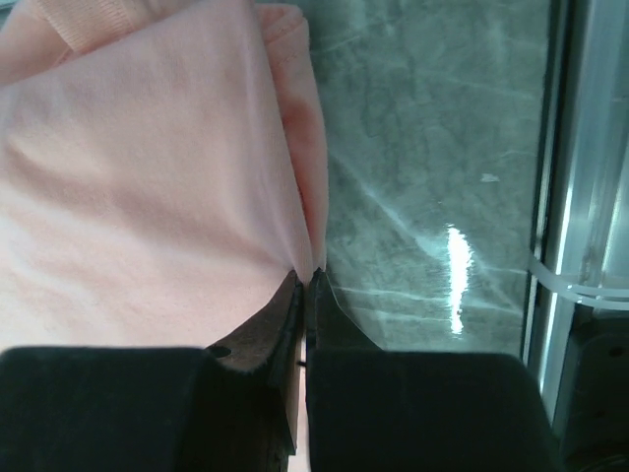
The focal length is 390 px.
- camera-to-spot at pixel column 577, row 209 distance: 14.6 cm
- nearer item, the spot at pixel column 165, row 228 vs the spot at pixel column 314, row 325: The spot at pixel column 314, row 325
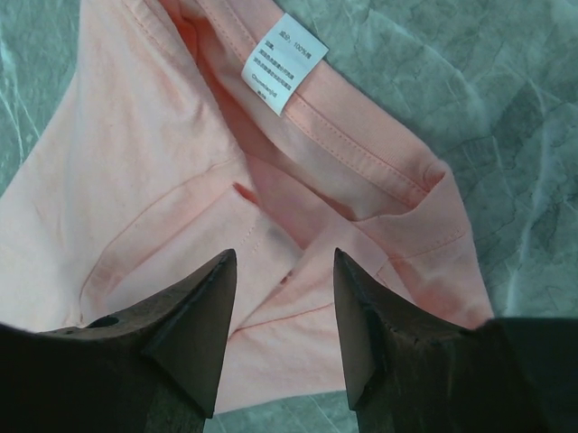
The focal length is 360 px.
- camera-to-spot at pixel column 197, row 253 distance: 18.8 cm
- nearer item, the spot at pixel column 288, row 317 vs the spot at pixel column 218, row 131: The spot at pixel column 218, row 131
